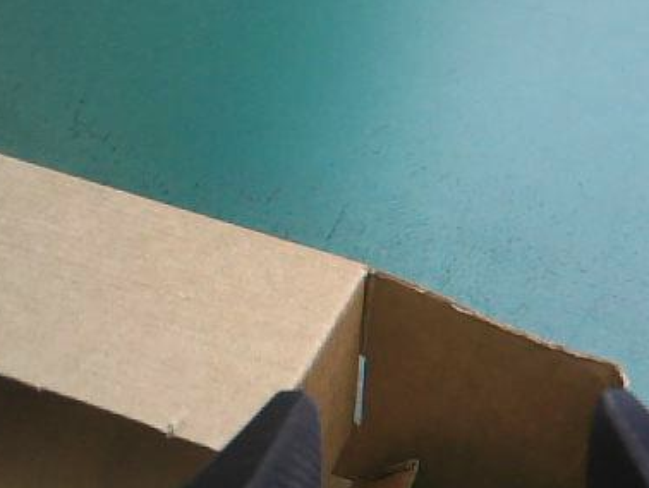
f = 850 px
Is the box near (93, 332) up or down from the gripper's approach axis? down
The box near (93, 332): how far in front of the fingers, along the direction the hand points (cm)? about 15.2 cm
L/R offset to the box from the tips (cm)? left 11.8 cm
